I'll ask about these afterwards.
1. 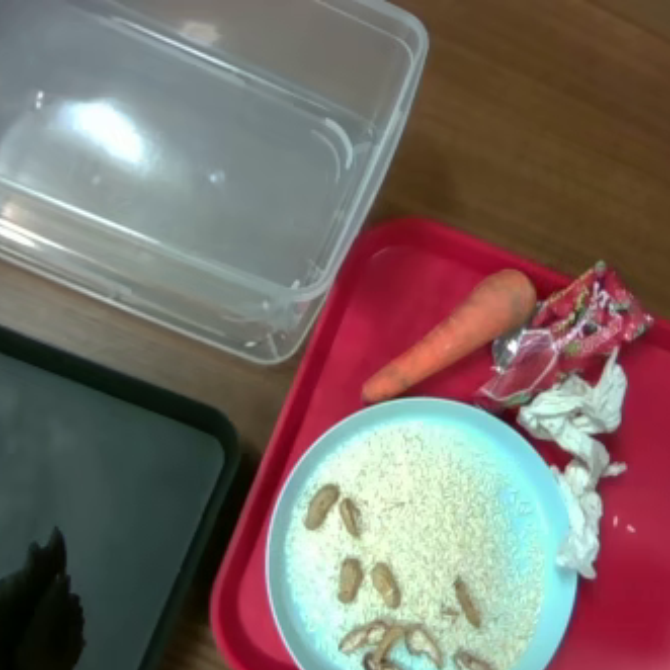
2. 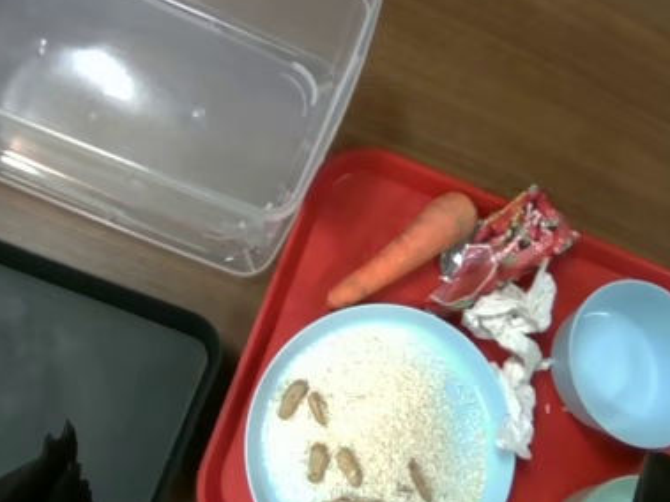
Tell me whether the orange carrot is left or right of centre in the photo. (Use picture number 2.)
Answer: right
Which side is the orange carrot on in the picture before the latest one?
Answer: right
